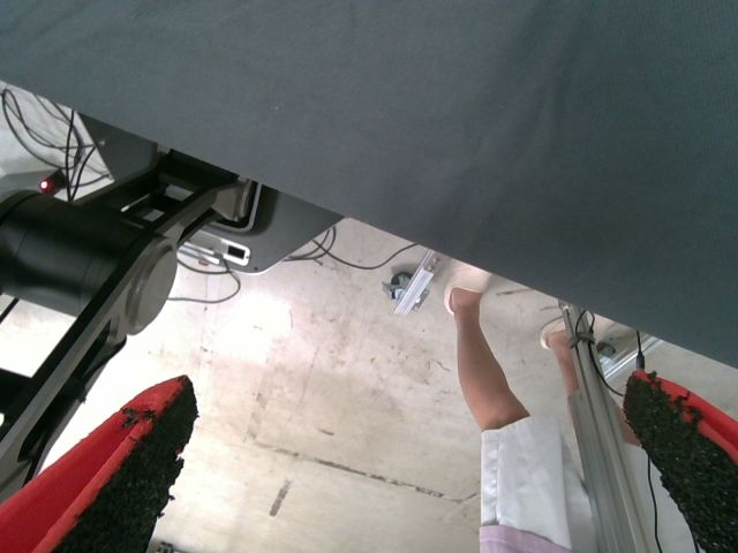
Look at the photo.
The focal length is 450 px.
Q: What distance separates the spot at pixel 20,158 from the camera? Reply in plain English.
A: The spot at pixel 20,158 sits about 4.4 feet away.
Q: Give me the direct distance from the spot at pixel 672,77 to the spot at pixel 20,158. Reply in plain English.
A: Straight line: 5.5 feet.
Q: How far back from the lens is the spot at pixel 243,395? Reply in plain English.
A: I'd estimate 6.7 feet.
Q: I wonder if the spot at pixel 550,345 is further away from the camera than the spot at pixel 362,197.
A: yep
